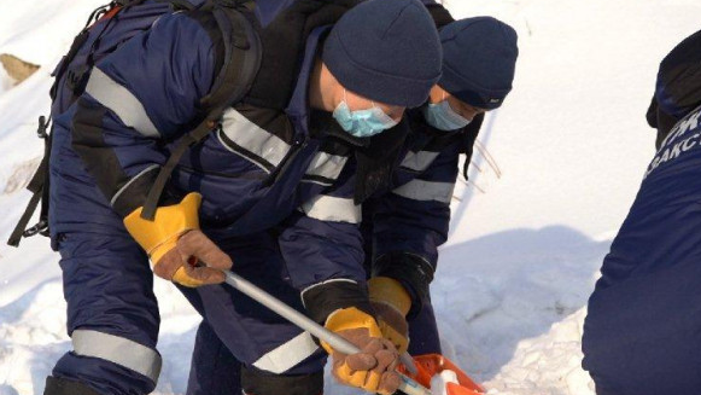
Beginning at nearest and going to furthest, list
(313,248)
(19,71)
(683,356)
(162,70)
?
(683,356)
(162,70)
(313,248)
(19,71)

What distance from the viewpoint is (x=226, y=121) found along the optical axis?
9.34 ft

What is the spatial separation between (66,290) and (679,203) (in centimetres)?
163

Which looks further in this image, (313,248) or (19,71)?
(19,71)

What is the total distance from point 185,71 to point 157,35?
0.51 ft

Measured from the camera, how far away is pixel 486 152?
19.2ft

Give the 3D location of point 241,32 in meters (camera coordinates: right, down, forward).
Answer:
(-0.27, -0.42, 2.76)

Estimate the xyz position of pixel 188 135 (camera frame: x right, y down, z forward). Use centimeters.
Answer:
(-42, -16, 285)

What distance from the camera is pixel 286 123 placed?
113 inches

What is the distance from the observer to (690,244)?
7.23 ft

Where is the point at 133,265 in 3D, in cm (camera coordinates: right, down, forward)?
(-59, 18, 297)

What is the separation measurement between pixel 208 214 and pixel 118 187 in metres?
0.32

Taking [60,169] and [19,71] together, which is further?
[19,71]

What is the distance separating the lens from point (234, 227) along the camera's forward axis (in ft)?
10.3

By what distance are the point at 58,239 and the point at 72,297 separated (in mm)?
227

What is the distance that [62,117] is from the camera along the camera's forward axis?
10.1 ft

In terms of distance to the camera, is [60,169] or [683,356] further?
[60,169]

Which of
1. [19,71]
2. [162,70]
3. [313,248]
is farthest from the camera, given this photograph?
[19,71]

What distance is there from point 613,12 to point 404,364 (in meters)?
3.90

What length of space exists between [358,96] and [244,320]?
82 cm

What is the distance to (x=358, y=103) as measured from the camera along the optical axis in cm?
283

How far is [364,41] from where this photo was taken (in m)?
2.72

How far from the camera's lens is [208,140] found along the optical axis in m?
2.92
